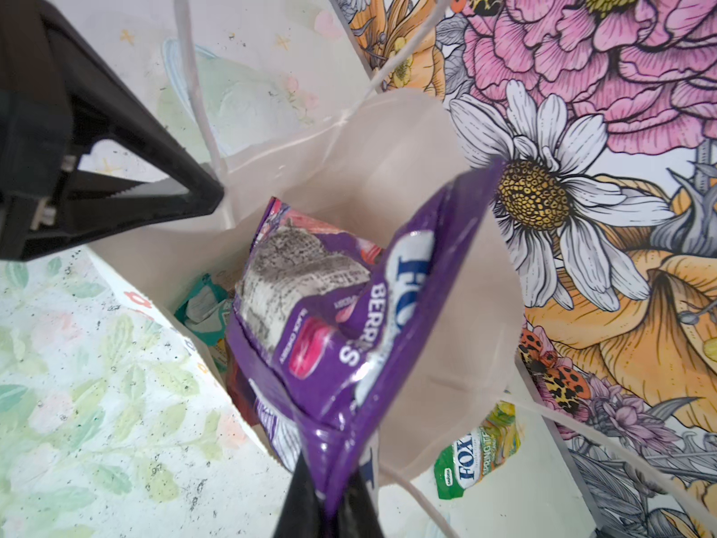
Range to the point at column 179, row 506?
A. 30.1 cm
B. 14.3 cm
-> A.
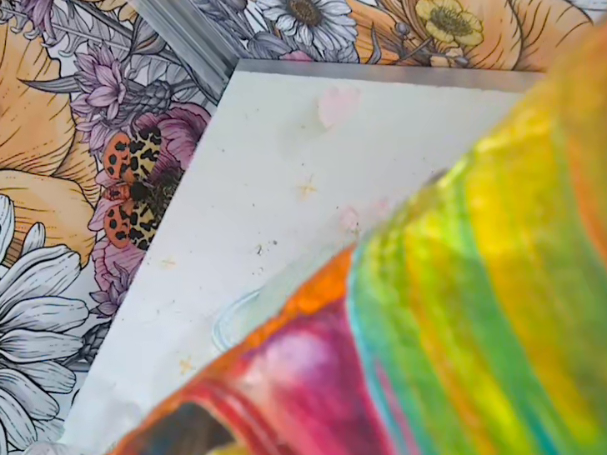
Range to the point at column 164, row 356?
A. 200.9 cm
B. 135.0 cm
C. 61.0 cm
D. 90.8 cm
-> C.
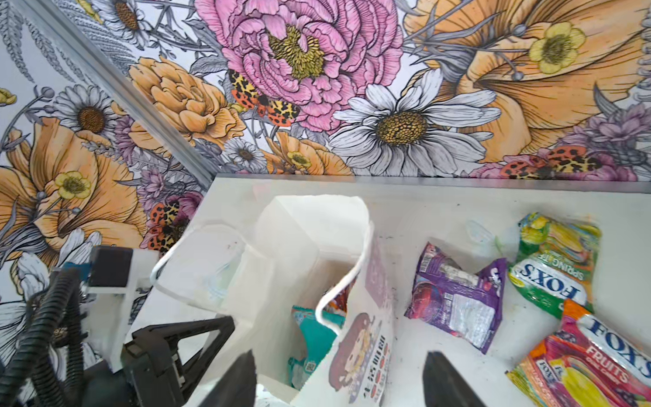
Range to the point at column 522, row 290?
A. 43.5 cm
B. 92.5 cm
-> A.
